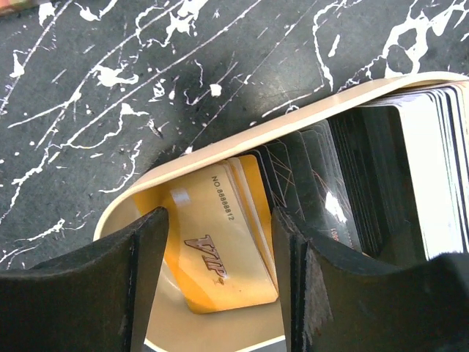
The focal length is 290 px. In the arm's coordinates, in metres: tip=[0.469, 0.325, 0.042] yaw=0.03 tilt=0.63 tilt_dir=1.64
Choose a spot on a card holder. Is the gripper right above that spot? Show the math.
Card holder: pixel (246, 328)
Where the gripper would land: (219, 211)
Offset right in the picture ≈ 0.016 m
Offset up in the picture ≈ -0.064 m
Picture right, in the arm's axes = (cos(yaw), sin(yaw)) = (cos(0.03), sin(0.03)) = (1.000, 0.030)
Picture up, in the arm's axes = (-sin(yaw), cos(yaw)) = (-0.030, 1.000)
Move = offset right × picture right + offset up × picture up = 0.016 × (1.000, 0.030) + (-0.064) × (-0.030, 1.000) = (0.018, -0.064) m
Goal = tip + move = (0.469, 0.325) + (0.018, -0.064) = (0.487, 0.261) m
Distance to move = √(0.018² + (-0.064)²) = 0.066 m
Lined up (within 0.02 m)? 0.066 ≥ 0.02, so no
